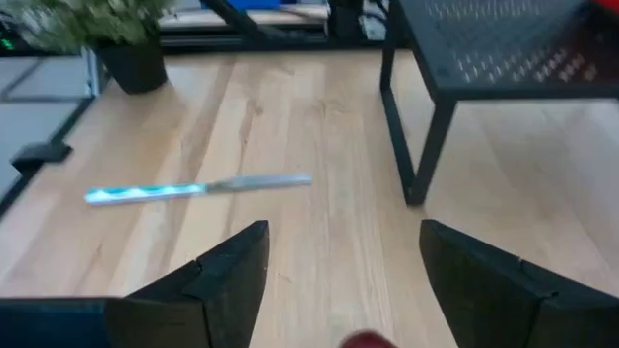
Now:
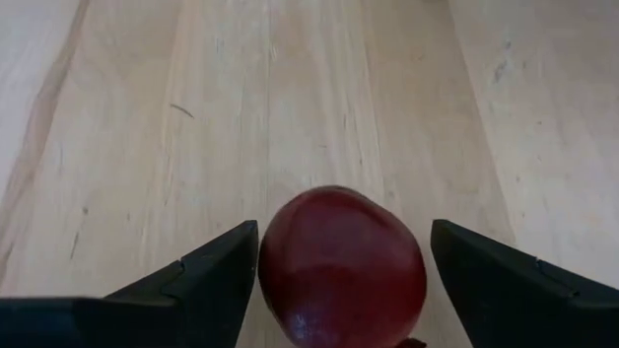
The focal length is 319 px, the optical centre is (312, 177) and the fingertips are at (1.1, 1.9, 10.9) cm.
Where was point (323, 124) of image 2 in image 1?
[359, 290]
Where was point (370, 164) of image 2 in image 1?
[385, 315]
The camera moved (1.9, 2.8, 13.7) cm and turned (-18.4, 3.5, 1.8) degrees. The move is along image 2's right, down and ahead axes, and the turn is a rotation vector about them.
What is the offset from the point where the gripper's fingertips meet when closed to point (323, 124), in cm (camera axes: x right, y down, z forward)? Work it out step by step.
Same point in image 1: (359, 290)
Lens distortion: small
Corrected for the turn = (359, 290) rotated by (18.4, -3.5, -1.8) degrees = (339, 182)
Shift in y = 182 - 124 = 58 px
Pixels from centre = 182 - 177 = 5 px
Depth = (focal length × move down - pixels from centre × move ahead) / shift = (319 × 2.8 - 5 × 13.7) / 58 = (893.2 - 68.5) / 58 = 824.7 / 58 = 14.2 cm
Right of the camera = (x - centre x) × depth / focal length = (323 - 312) × 14.2 / 319 = 0.5 cm
Down from the camera = (y - centre y) × depth / focal length = (124 - 177) × 14.2 / 319 = -2.4 cm
Offset = (right, down, depth) - fingertips = (0.5, -2.4, 14.2) - (1.1, 1.9, 10.9) = (-0.6, -4.3, 3.3) cm
Would the fingertips close on that exact spot? no
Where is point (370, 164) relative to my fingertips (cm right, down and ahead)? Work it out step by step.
Same point in image 1: (385, 315)
Lens distortion: small, but the point shifts too little to triangulate reliably
Estimated depth ≈ 13.3 cm
Right of the camera = (x - centre x) × depth / focal length = (370 - 312) × 13.3 / 319 = 2.4 cm
Down from the camera = (y - centre y) × depth / focal length = (164 - 177) × 13.3 / 319 = -0.5 cm
Offset = (right, down, depth) - fingertips = (2.4, -0.5, 13.3) - (1.1, 1.9, 10.9) = (1.3, -2.4, 2.4) cm
Would the fingertips close on that exact spot? no
